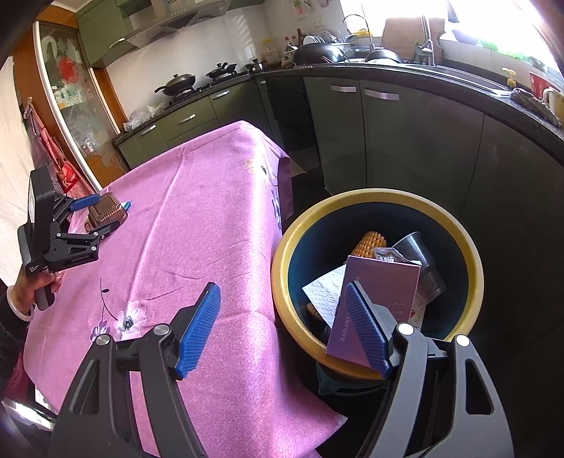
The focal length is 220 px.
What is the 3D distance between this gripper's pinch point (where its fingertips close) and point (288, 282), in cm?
9.4

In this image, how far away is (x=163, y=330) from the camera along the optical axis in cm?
7.1

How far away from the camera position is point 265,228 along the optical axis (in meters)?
0.228

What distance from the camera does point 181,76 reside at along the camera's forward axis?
137.9 cm

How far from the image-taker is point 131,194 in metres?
0.396

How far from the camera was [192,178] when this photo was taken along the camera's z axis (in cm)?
34.2

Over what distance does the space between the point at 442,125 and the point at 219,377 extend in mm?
559

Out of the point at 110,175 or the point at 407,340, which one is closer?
the point at 407,340

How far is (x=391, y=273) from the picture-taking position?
0.133m

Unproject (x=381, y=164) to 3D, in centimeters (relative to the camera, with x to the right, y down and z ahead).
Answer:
(33.7, -22.5, 63.8)

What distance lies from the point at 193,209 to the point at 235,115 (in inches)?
63.85

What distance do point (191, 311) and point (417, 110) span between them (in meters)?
0.568

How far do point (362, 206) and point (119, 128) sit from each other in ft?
7.156

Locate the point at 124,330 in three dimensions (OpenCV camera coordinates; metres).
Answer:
(-0.156, 0.099, 0.161)

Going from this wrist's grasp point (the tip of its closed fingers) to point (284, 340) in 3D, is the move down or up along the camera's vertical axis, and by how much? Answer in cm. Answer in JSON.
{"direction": "down", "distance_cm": 5.5}

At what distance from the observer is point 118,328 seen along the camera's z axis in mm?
164

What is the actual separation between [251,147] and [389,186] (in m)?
0.511

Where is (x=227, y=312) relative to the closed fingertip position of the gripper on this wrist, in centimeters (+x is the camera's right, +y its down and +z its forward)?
(-4.1, 2.5, 2.6)

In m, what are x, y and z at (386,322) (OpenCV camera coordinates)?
(0.045, 0.038, 0.078)

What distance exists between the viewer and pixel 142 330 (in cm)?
15.9

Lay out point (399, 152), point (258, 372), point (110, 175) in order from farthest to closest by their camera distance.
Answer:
point (110, 175)
point (399, 152)
point (258, 372)

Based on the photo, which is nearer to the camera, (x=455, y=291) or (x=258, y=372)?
(x=258, y=372)

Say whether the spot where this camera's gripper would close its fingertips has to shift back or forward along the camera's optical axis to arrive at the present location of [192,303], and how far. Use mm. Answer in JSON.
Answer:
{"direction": "forward", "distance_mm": 40}

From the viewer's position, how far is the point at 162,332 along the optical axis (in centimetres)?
7.0

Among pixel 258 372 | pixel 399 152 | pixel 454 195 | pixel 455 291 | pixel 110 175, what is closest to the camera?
pixel 258 372

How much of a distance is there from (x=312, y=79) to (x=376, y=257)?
2.736ft
